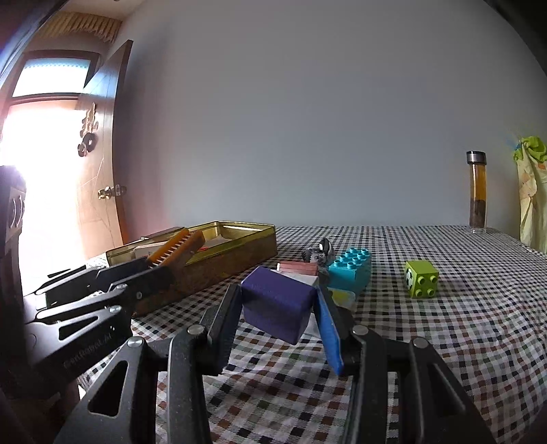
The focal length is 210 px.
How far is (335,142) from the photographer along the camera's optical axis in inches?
20.24

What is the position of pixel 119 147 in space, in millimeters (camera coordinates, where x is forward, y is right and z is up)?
(756, -772, 434)

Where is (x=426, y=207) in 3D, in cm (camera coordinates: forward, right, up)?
(46.4, 41.1, 7.4)

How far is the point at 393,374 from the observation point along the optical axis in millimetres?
103

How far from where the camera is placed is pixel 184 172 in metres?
0.72

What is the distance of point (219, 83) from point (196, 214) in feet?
1.63

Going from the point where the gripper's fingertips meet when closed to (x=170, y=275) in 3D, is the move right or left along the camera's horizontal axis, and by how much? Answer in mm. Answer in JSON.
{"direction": "left", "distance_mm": 82}

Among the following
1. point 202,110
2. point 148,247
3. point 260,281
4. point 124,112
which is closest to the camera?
point 260,281

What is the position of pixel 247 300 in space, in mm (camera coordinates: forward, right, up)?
(114, -16, -37)

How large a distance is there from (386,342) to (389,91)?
24.44 inches

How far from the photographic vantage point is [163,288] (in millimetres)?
135

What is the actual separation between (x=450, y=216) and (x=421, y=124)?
0.27m

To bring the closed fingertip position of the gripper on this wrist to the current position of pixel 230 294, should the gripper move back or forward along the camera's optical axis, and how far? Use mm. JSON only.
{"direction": "back", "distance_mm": 25}

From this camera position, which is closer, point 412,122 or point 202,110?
point 412,122

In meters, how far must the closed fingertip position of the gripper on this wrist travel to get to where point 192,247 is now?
0.09

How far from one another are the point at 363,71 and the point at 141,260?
66.2 cm

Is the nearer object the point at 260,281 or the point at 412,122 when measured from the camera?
the point at 260,281

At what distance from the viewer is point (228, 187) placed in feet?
2.19

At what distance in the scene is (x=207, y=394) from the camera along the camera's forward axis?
10.3 cm

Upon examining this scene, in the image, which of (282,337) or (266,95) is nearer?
(282,337)

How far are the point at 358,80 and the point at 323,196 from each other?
1.191ft

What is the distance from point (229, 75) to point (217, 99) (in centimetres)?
10.3

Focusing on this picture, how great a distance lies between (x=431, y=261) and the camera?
0.876 ft

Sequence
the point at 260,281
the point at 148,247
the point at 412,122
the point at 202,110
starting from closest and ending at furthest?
1. the point at 260,281
2. the point at 148,247
3. the point at 412,122
4. the point at 202,110

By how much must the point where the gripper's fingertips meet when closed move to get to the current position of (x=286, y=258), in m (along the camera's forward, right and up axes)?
(0.228, 0.016, -0.004)

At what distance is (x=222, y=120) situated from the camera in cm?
61.6

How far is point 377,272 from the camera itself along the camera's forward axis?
0.26 metres
